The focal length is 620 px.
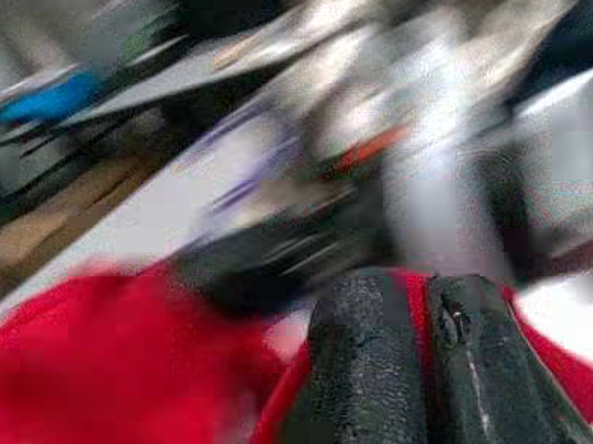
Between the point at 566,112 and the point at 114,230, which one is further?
the point at 114,230

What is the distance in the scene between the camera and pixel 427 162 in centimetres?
16.3

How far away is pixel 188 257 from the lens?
21.9 centimetres

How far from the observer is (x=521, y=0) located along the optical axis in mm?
474

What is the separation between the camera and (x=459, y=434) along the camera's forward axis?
5.8cm

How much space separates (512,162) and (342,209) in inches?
2.10

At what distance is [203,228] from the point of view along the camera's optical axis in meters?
0.592

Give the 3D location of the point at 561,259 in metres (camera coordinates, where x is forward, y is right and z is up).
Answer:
(0.150, 0.067, -0.009)

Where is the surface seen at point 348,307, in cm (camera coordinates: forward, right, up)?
(7.4, 0.7, -1.0)

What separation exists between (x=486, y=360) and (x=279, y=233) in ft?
0.467

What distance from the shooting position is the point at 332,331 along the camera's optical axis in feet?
0.237

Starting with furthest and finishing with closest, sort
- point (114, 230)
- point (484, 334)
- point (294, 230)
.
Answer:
point (114, 230)
point (294, 230)
point (484, 334)

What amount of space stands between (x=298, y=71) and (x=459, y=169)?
358 millimetres

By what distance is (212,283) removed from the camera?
0.676 ft

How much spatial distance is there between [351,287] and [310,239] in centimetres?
11.6

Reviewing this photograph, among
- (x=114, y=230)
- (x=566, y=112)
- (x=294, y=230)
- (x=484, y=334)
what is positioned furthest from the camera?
(x=114, y=230)

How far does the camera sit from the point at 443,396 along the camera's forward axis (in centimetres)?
6.4

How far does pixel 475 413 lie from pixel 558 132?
10.4 centimetres

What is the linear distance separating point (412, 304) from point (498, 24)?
46.8 centimetres

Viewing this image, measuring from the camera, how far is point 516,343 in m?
0.068

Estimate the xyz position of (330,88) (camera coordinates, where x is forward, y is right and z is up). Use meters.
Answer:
(0.441, 0.026, 0.094)

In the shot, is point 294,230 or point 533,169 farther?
point 294,230
